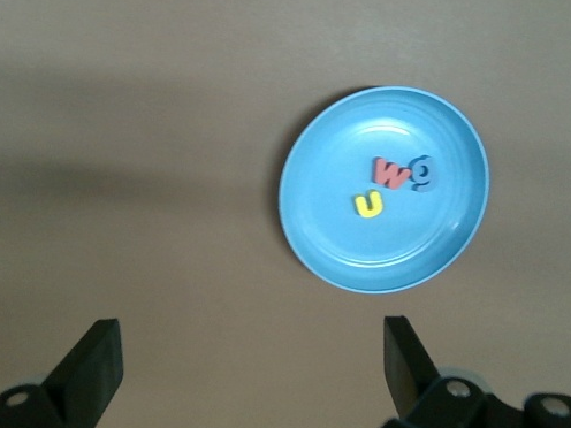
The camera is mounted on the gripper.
Query: how much further forward from the fingertips to the blue plate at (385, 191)
Result: 25.7 cm
Query: how much do we translate the arm in the plane perpendicular to the gripper's axis to target the blue plate
Result: 10.9 cm right, then 0.2 cm up
